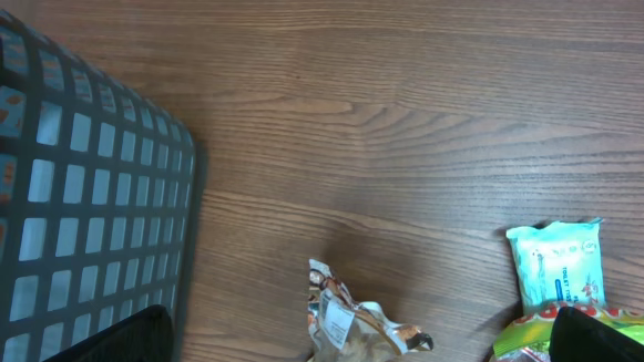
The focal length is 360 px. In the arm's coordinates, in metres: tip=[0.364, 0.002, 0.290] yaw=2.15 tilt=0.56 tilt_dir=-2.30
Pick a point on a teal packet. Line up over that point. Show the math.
Teal packet: at (555, 249)
Going straight down, the gripper lands at: (399, 255)
Offset right in the picture ~ 0.142 m
Offset up in the picture ~ 0.010 m
Picture right, in the arm's axes = (cos(yaw), sin(yaw)) = (cos(2.15), sin(2.15)) = (-0.547, 0.837)
Picture up, in the arm's axes = (-sin(yaw), cos(yaw)) = (-0.837, -0.547)
Move = offset right * picture right + offset up * picture up = 0.142 * (-0.547, 0.837) + 0.010 * (-0.837, -0.547) = (-0.086, 0.113) m
New position = tip + move = (0.364, 0.002) + (-0.086, 0.113) = (0.278, 0.115) m
Distance to move = sqrt((-0.086)**2 + 0.113**2) = 0.142 m
Lined up before moving (within 0.02 m)? 0.142 >= 0.02, so no
